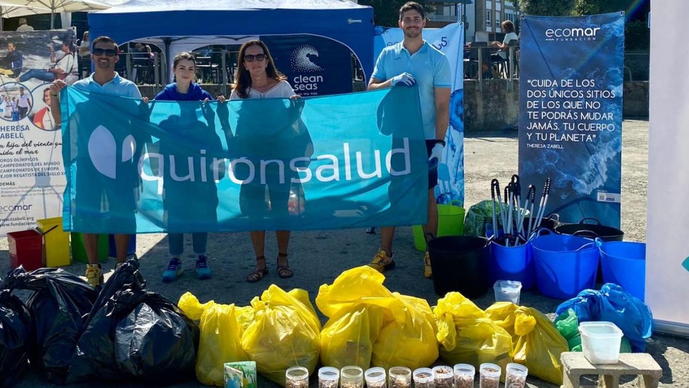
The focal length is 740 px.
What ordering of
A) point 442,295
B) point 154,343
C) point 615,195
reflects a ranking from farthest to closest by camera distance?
point 615,195 → point 442,295 → point 154,343

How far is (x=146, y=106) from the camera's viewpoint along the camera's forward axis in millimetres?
5589

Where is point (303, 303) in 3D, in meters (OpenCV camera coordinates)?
(-0.23, 0.63, 4.31)

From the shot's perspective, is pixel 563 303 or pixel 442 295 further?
pixel 442 295

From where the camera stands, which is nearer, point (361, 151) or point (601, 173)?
point (361, 151)

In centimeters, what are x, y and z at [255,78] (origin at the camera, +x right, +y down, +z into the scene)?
(-69, -90, 577)

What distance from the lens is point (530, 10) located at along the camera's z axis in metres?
27.6

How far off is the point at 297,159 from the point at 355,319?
1.85m

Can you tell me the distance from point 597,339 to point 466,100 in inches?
544

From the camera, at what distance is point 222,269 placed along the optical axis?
6.20 m

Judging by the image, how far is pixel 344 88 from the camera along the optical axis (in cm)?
1046

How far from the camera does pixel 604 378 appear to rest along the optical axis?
12.2 ft

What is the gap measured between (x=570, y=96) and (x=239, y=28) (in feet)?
10.2

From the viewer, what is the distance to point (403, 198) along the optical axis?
5.46 metres

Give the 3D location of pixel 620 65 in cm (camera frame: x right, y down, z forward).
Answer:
(241, -112, 645)

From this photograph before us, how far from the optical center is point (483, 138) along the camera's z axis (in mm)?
15849

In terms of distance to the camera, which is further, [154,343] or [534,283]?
[534,283]

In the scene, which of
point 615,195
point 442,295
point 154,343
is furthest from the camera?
point 615,195

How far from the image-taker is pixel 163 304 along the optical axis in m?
4.07

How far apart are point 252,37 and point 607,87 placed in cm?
549

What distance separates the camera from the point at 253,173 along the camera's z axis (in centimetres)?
551

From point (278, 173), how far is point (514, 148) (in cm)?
915

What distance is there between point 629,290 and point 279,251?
260cm
